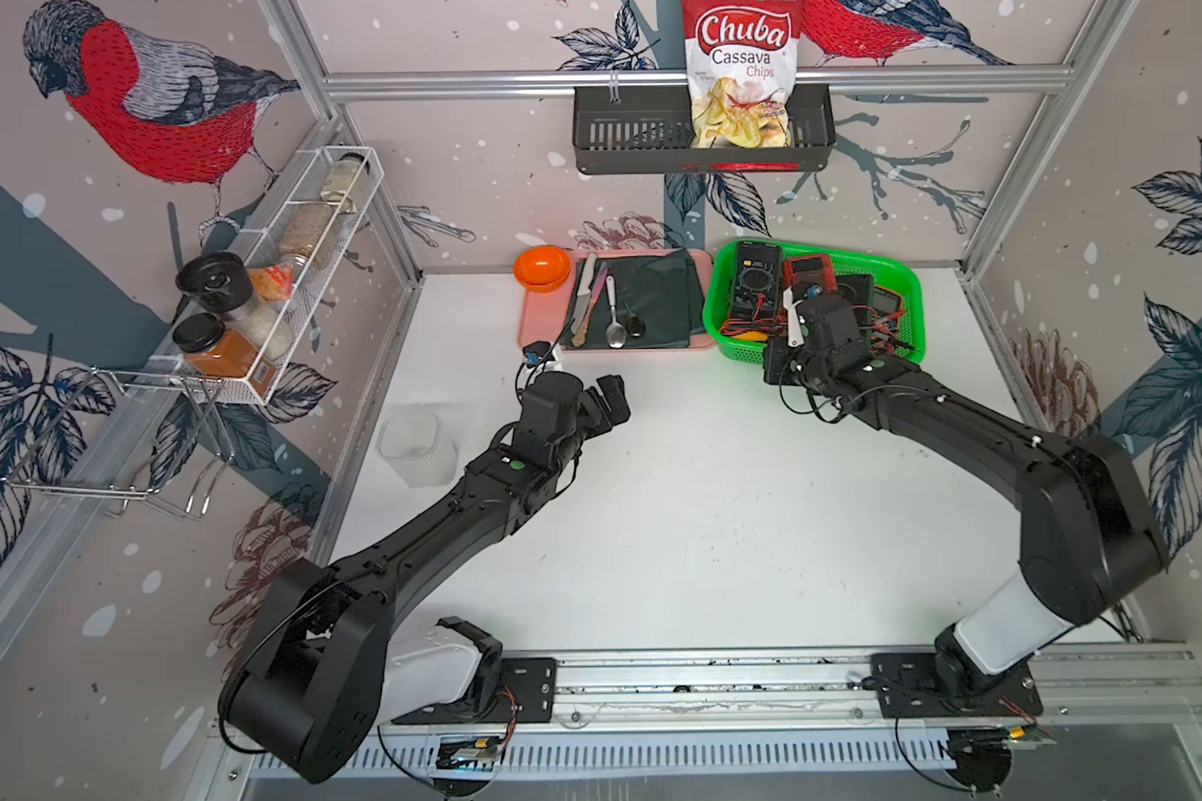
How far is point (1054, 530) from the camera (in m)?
0.451
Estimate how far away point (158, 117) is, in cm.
67.9
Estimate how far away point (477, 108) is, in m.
1.017
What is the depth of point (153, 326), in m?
0.672
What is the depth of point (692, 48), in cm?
85.9
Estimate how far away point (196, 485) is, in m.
0.642
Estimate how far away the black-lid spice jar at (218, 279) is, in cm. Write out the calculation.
Endpoints: (189, 258), (246, 300)
True span ~ 7.6 cm
Apparent span = sqrt((246 - 189)**2 + (300 - 258)**2) = 71 px
Focal length ~ 590 px
Distance = focal length * true span / apparent span = 590 * 7.6 / 71 = 63.2 cm
